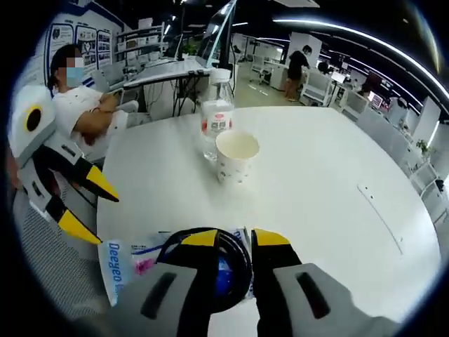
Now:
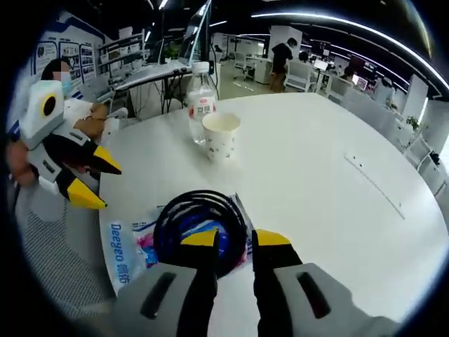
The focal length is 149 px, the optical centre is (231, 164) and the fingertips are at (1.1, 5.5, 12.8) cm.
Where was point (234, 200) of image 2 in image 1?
[242, 235]
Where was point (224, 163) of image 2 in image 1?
[236, 188]
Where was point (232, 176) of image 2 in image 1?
[243, 203]
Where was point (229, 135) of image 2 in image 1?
[245, 162]
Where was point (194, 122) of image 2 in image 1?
[207, 137]
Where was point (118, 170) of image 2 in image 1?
[115, 198]
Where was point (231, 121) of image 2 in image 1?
[249, 146]
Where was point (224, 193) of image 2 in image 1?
[232, 229]
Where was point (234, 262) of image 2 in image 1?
[236, 300]
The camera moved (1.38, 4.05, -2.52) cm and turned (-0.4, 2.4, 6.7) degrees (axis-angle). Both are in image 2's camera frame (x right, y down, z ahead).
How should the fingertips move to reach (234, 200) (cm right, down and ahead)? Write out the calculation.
In image 1: (242, 235)
Lens distortion: too large to triangulate
Depth ~ 20.7 cm
Right of the camera ~ 0.5 cm
Down from the camera ~ 5.2 cm
From the fingertips = (right, down, depth) - fingertips = (0.5, 5.2, 20.7) - (1.1, 5.5, 12.8) = (-0.6, -0.3, 7.9) cm
Between the fingers? no
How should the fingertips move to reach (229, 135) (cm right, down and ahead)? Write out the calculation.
In image 1: (245, 162)
Lens distortion: small
Corrected for the turn = (245, 162) rotated by (0.4, -2.4, -6.7) degrees = (238, 160)
Parallax in y = 160 - 135 = 25 px
Pixels from centre = 160 - 164 = -4 px
Depth = (focal length * move down - pixels from centre * move ahead) / parallax = (149 * 4.05 - (-4) * (-2.52)) / 25 = (603.45 - 10.08) / 25 = 593.37 / 25 = 23.7 cm
Right of the camera = (x - centre x) * depth / focal length = (229 - 231) * 23.7 / 149 = -0.3 cm
Down from the camera = (y - centre y) * depth / focal length = (135 - 164) * 23.7 / 149 = -4.6 cm
From the fingertips = (right, down, depth) - fingertips = (-0.3, -4.6, 23.7) - (1.1, 5.5, 12.8) = (-1.4, -10.1, 10.9) cm
Between the fingers? no
